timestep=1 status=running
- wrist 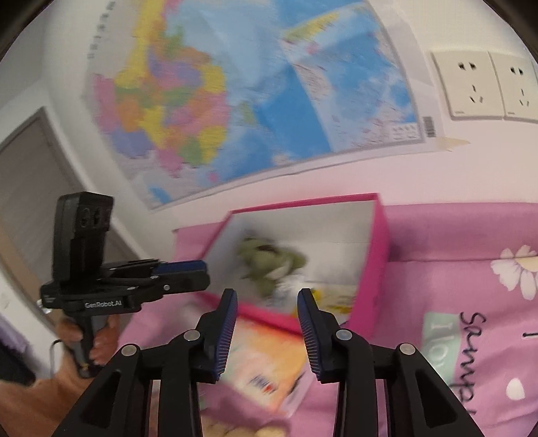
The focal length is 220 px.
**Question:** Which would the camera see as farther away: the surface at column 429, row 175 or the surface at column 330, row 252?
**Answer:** surface at column 330, row 252

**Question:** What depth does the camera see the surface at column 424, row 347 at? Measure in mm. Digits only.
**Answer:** 157

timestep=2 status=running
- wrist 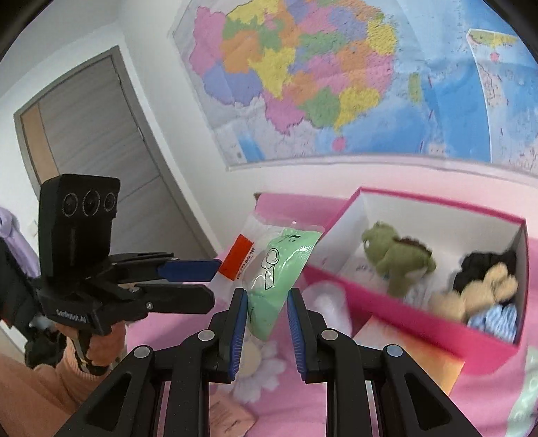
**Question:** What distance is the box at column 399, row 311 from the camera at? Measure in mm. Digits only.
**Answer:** 163

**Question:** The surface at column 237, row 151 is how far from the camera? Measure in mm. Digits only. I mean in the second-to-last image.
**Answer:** 384

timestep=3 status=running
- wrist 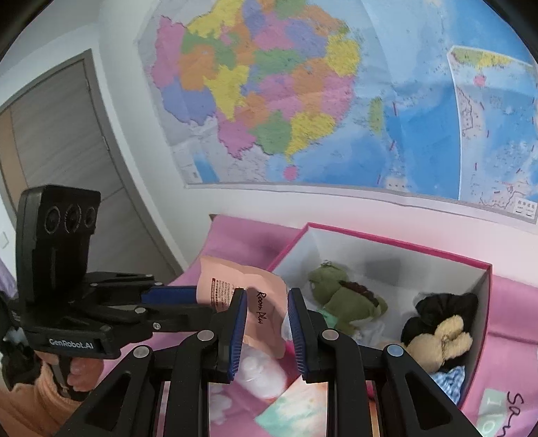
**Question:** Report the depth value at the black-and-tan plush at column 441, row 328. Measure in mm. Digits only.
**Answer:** 151

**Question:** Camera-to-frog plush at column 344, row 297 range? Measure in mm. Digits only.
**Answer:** 247

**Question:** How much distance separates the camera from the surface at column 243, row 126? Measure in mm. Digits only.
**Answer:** 390

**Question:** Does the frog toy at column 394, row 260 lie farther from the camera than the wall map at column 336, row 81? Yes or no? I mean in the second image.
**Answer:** No.

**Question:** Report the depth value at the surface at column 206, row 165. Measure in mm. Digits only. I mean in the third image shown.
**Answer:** 569

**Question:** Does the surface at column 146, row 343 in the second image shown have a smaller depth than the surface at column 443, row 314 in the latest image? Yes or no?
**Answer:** No.

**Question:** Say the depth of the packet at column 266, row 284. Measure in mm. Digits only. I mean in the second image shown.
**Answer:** 119

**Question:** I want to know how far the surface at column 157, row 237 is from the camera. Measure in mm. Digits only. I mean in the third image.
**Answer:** 1374

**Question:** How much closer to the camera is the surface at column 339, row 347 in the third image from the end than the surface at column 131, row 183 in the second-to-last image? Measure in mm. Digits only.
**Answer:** 1128

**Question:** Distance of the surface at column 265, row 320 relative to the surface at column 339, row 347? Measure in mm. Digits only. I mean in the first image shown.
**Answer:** 184

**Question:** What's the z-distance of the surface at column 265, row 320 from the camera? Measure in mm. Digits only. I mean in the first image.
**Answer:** 232

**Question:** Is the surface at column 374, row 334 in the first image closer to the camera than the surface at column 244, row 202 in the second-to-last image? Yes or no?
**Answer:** Yes.

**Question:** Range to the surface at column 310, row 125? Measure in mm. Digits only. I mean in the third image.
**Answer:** 297

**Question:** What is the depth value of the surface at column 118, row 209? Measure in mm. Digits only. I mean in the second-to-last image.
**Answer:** 1160

